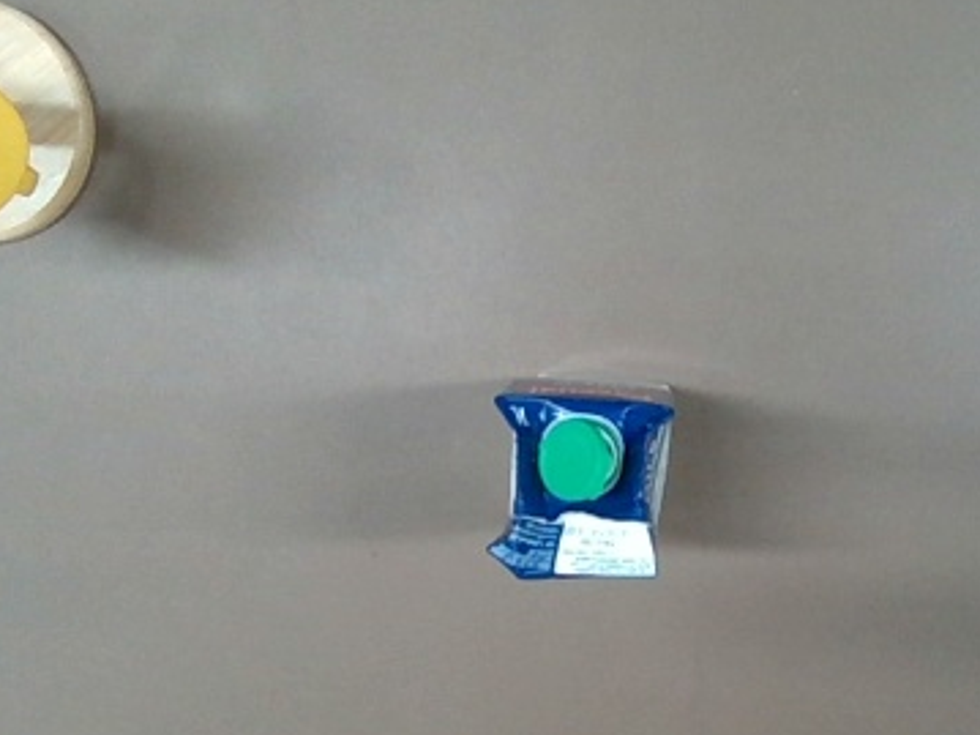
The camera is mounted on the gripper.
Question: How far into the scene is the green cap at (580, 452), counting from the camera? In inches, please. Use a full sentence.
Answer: In this image, the depth of the green cap at (580, 452) is roughly 15.7 in.

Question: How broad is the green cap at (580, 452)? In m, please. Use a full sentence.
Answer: The green cap at (580, 452) measures 0.031 m across.

